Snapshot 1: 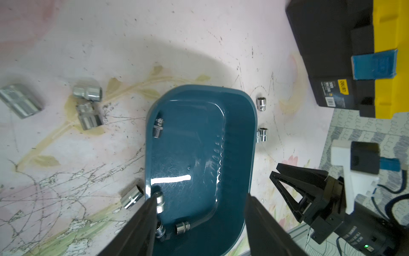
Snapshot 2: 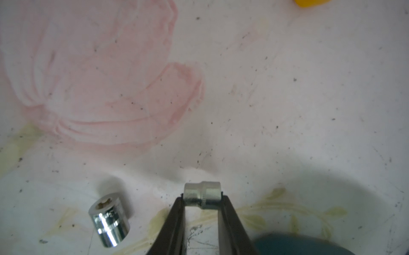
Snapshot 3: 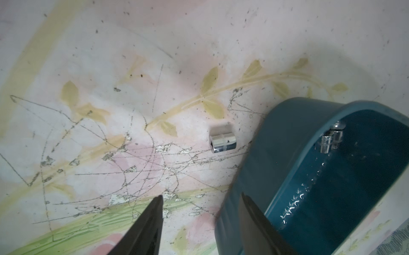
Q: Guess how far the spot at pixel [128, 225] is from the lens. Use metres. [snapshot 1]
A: About 0.070 metres from the camera.
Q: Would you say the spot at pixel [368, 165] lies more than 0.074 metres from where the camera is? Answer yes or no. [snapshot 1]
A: Yes
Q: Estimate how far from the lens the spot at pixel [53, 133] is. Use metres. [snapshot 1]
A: About 0.151 metres from the camera.
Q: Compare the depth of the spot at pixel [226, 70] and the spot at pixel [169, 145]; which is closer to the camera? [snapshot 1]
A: It looks like the spot at pixel [169, 145] is nearer.
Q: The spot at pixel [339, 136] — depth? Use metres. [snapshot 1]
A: 0.616 metres.
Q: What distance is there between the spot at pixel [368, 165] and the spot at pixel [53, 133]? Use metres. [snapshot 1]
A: Somewhere around 0.372 metres.
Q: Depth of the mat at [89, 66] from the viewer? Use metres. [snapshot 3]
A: It's roughly 0.110 metres from the lens.
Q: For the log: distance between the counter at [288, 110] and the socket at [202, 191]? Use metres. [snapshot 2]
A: My estimate is 0.087 metres.
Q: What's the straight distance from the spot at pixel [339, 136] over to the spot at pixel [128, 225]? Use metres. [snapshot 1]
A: Roughly 0.832 metres.
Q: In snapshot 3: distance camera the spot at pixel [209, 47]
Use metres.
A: Roughly 0.126 metres.
